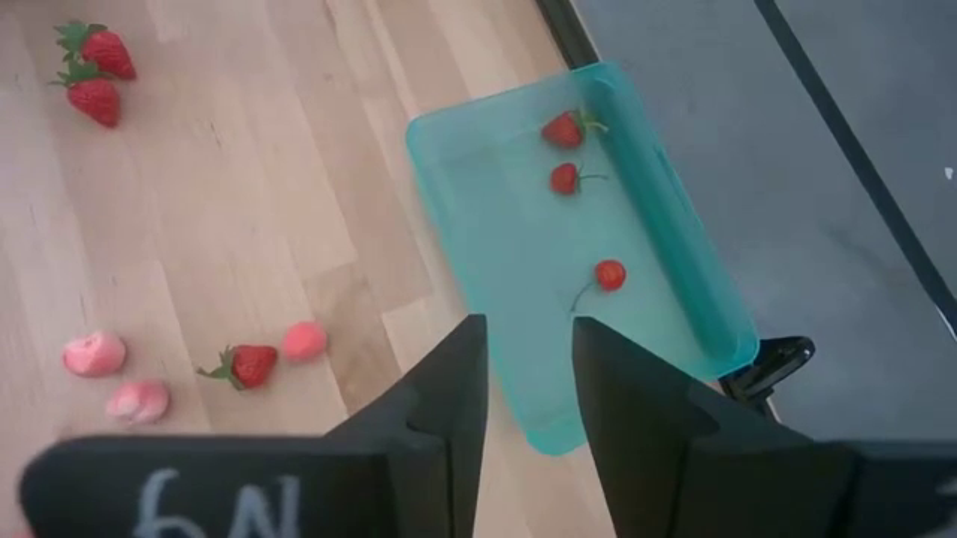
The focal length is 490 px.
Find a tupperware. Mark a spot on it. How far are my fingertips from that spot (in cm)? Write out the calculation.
Where the fingertips would meet: at (524, 349), depth ≈ 10.9 cm
Tupperware: at (509, 224), depth ≈ 41.3 cm
Ahead = object depth - fingertip depth = 41.3 - 10.9 = 30.4 cm
Right of the fingertips ≈ 1.7 cm
Down from the fingertips ≈ -5.4 cm
Distance = sqrt(ahead^2 + right^2 + down^2) = sqrt(30.4^2 + 1.7^2 + (-5.4)^2) = 30.9 cm
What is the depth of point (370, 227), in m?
0.397
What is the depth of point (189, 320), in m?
0.360
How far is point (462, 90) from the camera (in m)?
0.438
